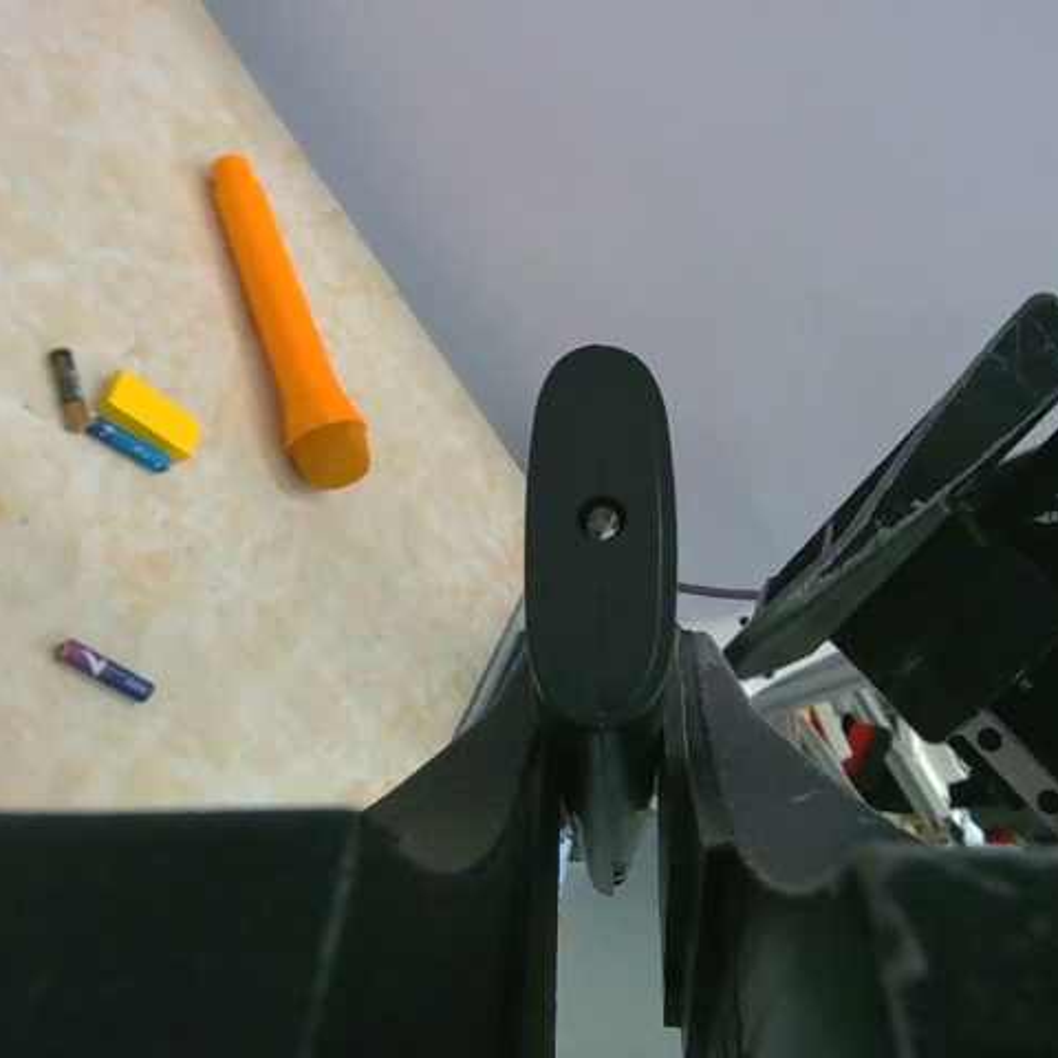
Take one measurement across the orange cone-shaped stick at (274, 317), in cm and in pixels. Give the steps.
True span ~ 22.9 cm
Edges: (212, 171), (346, 485)
Apparent span = sqrt((346 - 212)**2 + (485 - 171)**2) = 341 px
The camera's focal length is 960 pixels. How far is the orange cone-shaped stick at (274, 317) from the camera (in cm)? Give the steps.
Depth = focal length * true span / apparent span = 960 * 22.9 / 341 = 64.5 cm
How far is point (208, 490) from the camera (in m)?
0.525
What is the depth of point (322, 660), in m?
0.552
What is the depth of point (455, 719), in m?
0.638
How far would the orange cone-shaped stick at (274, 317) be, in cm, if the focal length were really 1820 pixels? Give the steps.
Depth = focal length * true span / apparent span = 1820 * 22.9 / 341 = 122.2 cm
